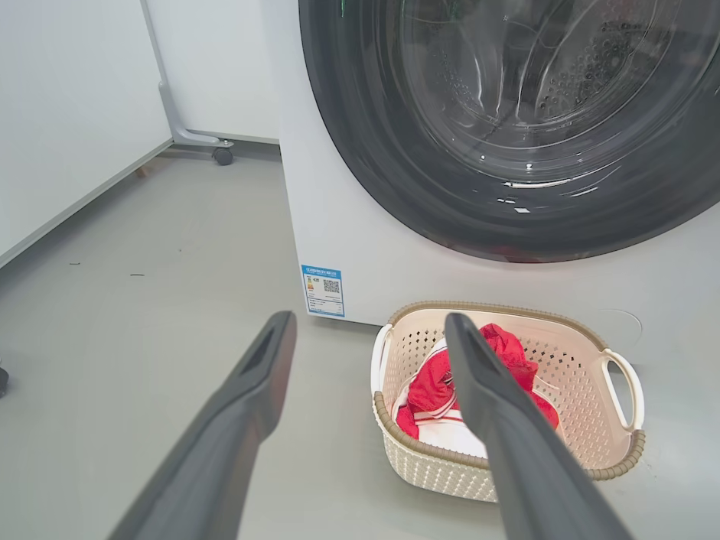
Q: Can you estimate how far the spot at (401, 203) is from the washing machine door at (361, 147)?
A: Estimated: 0.080 metres.
Q: What's the z-distance of the clothes at (427, 387) from the camera?
A: That's 0.472 metres.
Q: How far into the scene is the washing machine door at (361, 147), counting from the camera?
A: Close to 0.426 metres.
Q: Would the basket at (422, 472) be farther from the viewpoint than the spot at (166, 58)?
A: No
Q: Judging from the image, how far is the basket at (422, 472) from the clothes at (427, 387)?
A: roughly 0.108 metres
Q: What's the distance to the spot at (118, 13) from the camera position?
A: Around 0.868 metres.
